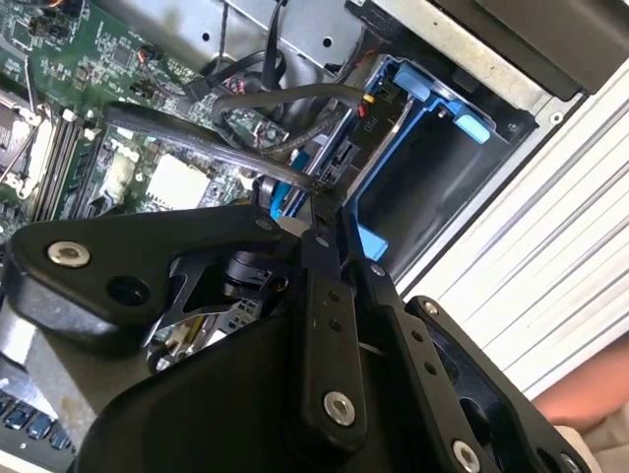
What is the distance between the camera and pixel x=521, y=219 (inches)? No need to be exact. It's 14 in away.
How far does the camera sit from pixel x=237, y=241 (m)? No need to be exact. Looks like 0.10 m.
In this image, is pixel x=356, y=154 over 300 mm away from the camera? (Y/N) N
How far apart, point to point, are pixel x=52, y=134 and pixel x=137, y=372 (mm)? It's about 349 mm.
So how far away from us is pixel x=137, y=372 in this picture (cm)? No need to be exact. About 7 cm.
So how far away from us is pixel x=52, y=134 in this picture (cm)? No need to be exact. Its depth is about 33 cm.
